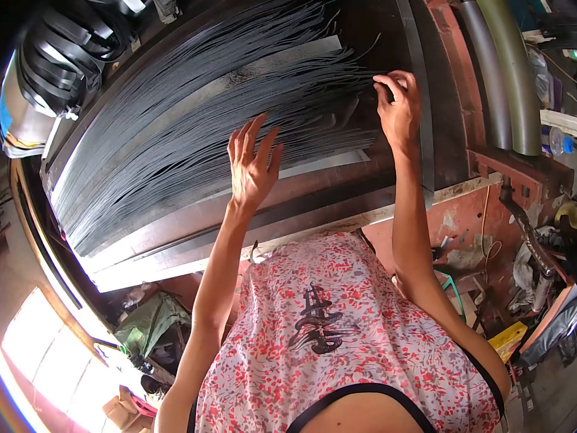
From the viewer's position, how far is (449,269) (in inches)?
57.87

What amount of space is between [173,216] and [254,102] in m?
0.370

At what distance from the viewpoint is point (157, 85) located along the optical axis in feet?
1.173

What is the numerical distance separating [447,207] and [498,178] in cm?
102.3

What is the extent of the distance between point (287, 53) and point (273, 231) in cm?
37.9

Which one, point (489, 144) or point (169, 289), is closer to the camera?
point (489, 144)

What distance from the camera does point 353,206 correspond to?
0.472 meters

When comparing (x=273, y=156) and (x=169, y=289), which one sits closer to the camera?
(x=273, y=156)

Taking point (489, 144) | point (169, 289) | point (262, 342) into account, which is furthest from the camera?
point (169, 289)

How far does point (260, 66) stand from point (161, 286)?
84.07 inches

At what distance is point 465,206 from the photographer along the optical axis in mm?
1214

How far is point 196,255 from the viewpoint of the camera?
616 millimetres

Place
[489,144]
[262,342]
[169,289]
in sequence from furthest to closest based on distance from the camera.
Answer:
1. [169,289]
2. [489,144]
3. [262,342]

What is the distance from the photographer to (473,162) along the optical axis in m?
0.372

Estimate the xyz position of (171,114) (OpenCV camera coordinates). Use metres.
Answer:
(-0.252, -0.213, 0.388)

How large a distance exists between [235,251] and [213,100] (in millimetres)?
289

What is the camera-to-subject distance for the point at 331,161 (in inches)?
16.71

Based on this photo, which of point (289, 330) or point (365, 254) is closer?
point (289, 330)

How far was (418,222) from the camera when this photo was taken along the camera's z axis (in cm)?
33.1

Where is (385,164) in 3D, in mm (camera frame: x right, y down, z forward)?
(199, -108, 419)

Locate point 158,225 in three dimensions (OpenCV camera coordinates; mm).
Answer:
(-383, 24, 570)

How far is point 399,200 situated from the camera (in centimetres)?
35.7

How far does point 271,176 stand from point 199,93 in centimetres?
22.8
